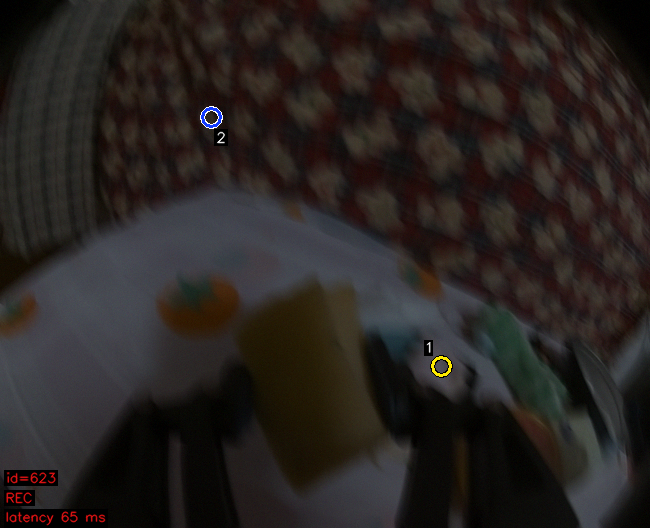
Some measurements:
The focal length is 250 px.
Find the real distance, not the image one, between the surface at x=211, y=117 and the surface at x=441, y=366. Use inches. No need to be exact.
22
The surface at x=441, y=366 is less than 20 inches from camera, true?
yes
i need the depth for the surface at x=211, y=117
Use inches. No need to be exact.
16
